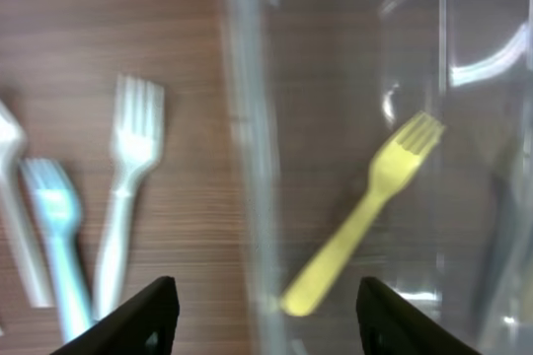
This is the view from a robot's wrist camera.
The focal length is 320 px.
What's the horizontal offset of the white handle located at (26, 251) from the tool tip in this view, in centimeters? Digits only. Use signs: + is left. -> 17.6
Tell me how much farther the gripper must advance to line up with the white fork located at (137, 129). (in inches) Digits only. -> 5.2
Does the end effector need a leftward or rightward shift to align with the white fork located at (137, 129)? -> left
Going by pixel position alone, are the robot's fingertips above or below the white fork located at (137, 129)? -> below
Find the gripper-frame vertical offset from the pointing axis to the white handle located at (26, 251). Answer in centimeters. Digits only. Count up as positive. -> -7.6
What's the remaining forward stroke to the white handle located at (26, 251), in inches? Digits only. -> 4.3
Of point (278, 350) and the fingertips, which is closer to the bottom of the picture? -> point (278, 350)
